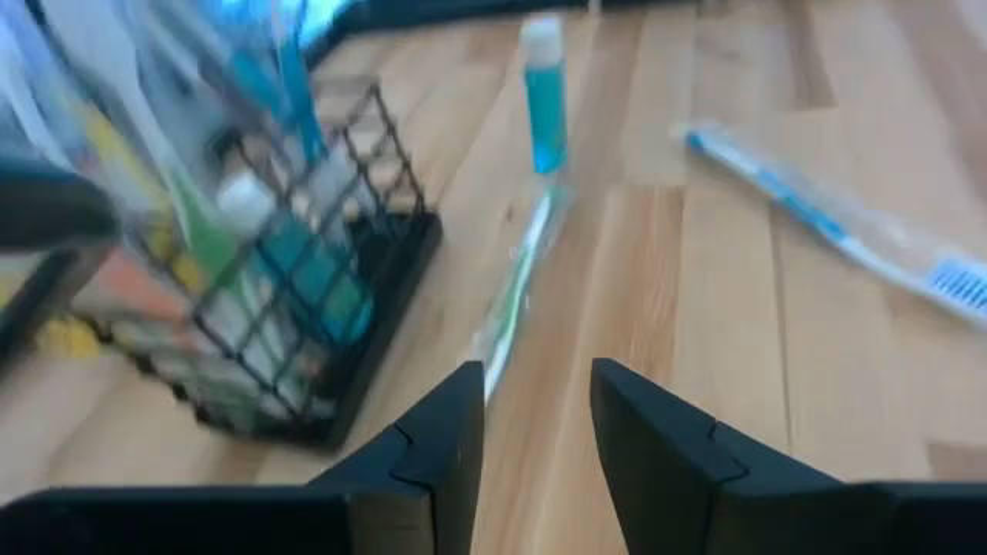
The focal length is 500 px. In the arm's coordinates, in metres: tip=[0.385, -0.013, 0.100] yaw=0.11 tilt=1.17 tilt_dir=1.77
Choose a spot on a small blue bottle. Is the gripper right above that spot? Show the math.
Small blue bottle: at (543, 28)
Spot straight below the gripper: (587, 539)
Offset right in the picture: about 0.016 m (as if seen from straight overhead; perspective puts the point's pixel left of the landing spot)
Offset up in the picture: about 0.228 m
Picture right, in the arm's axes = (cos(yaw), sin(yaw)) = (cos(0.11), sin(0.11)) = (0.994, 0.110)
Picture up, in the arm's axes = (-sin(yaw), cos(yaw)) = (-0.110, 0.994)
Move = offset right * picture right + offset up * picture up = 0.016 * (0.994, 0.110) + 0.228 * (-0.110, 0.994) = (-0.009, 0.228) m
New position = tip + move = (0.385, -0.013) + (-0.009, 0.228) = (0.376, 0.215) m
Length of the move = sqrt((-0.009)^2 + 0.228^2) = 0.228 m
Lined up (within 0.02 m)? 0.228 >= 0.02, so no
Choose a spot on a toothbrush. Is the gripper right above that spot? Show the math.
Toothbrush: at (927, 267)
Spot straight below the gripper: (587, 539)
Offset right in the picture: about 0.167 m
Offset up in the picture: about 0.098 m
Picture right, in the arm's axes = (cos(yaw), sin(yaw)) = (cos(0.11), sin(0.11)) = (0.994, 0.110)
Picture up, in the arm's axes = (-sin(yaw), cos(yaw)) = (-0.110, 0.994)
Move = offset right * picture right + offset up * picture up = 0.167 * (0.994, 0.110) + 0.098 * (-0.110, 0.994) = (0.155, 0.116) m
New position = tip + move = (0.385, -0.013) + (0.155, 0.116) = (0.540, 0.103) m
Length of the move = sqrt(0.155^2 + 0.116^2) = 0.194 m
Lined up (within 0.02 m)? 0.194 >= 0.02, so no
